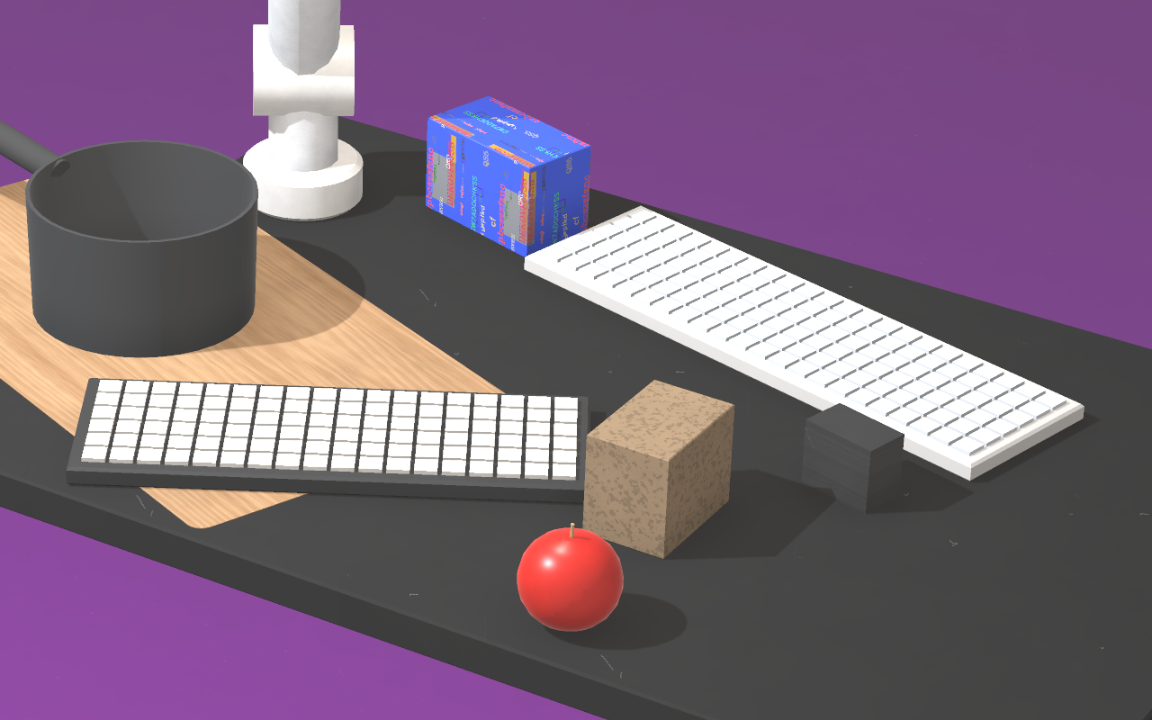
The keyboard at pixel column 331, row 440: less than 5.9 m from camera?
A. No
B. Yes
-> B
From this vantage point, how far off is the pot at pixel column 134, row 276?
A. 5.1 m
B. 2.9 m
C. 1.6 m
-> B
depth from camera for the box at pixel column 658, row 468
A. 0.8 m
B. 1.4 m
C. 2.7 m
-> C
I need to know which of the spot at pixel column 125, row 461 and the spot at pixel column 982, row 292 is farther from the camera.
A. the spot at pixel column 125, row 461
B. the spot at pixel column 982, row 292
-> B
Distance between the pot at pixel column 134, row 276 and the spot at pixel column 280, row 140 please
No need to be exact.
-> 0.3 m.
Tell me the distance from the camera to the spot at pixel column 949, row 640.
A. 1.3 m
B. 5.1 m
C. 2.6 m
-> C
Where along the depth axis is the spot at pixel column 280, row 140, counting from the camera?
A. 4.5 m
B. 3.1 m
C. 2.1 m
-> B
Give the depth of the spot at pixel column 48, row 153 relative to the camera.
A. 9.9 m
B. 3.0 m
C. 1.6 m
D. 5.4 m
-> B
